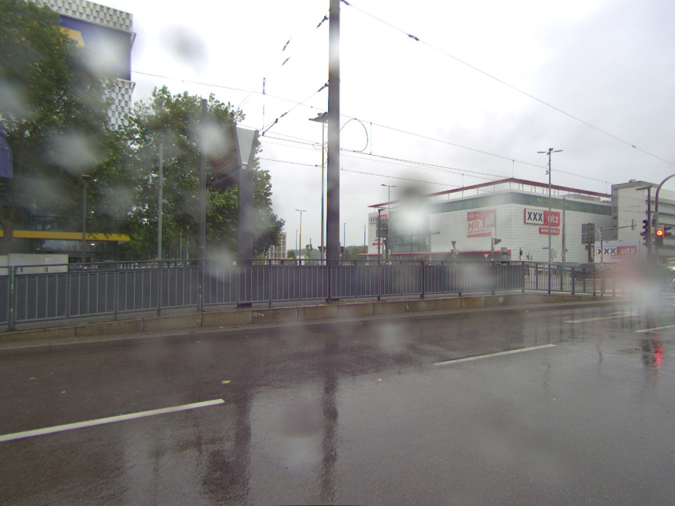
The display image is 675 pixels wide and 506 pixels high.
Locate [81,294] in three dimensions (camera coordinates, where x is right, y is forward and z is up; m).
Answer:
(-4.20, 6.66, -0.66)

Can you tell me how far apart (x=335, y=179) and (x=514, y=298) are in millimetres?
6854

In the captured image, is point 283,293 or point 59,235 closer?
point 283,293

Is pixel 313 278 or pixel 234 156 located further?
pixel 313 278

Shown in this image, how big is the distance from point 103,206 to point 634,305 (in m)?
33.8

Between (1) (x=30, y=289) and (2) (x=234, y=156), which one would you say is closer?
(1) (x=30, y=289)

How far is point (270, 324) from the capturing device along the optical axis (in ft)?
26.1

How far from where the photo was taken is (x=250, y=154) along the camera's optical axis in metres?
8.51

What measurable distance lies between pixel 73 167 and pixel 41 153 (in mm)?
2351

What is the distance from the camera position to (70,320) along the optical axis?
6603mm

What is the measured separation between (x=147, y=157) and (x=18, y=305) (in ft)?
114

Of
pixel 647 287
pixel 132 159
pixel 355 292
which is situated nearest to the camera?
pixel 355 292

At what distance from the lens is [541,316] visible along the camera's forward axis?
43.7 ft

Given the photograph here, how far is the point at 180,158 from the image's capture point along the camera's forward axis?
35.4 m

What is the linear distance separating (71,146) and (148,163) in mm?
7413

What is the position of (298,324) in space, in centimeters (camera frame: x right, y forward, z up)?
(-76, 811, -135)

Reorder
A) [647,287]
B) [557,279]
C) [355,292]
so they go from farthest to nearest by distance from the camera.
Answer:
1. [647,287]
2. [557,279]
3. [355,292]

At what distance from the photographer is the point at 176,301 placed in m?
7.43

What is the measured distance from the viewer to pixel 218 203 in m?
34.1

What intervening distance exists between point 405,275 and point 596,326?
9804mm

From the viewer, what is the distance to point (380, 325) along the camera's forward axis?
9.37 m

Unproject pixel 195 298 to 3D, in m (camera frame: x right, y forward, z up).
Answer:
(-2.65, 7.65, -0.82)

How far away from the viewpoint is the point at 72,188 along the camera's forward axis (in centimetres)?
3312
